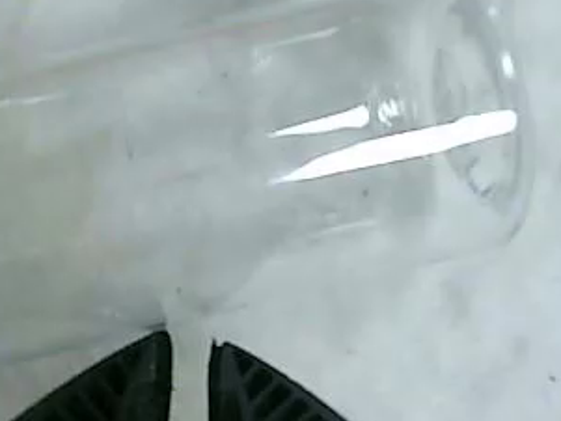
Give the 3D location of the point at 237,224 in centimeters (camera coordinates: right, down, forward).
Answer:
(-0.7, 0.2, 14.4)

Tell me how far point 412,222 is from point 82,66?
2.50 inches

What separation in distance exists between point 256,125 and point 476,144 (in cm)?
3.8

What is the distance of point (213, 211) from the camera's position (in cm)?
14.3

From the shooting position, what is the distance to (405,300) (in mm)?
148

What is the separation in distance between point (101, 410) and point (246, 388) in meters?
0.022

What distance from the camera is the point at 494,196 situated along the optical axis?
147 mm

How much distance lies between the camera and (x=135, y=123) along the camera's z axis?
144mm

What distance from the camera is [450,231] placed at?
0.147 m

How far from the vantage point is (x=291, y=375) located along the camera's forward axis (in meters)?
0.144

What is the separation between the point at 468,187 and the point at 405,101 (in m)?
0.018

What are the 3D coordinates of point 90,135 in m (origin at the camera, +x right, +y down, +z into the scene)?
(-0.032, -0.013, 0.143)

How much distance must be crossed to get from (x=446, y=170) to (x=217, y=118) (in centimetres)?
4.0

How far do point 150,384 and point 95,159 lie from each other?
1.63 inches

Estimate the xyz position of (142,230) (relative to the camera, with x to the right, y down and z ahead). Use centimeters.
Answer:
(-2.3, 0.3, 14.2)

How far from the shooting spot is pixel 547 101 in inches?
5.97

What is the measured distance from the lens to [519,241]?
0.486 feet

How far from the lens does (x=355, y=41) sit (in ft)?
0.482
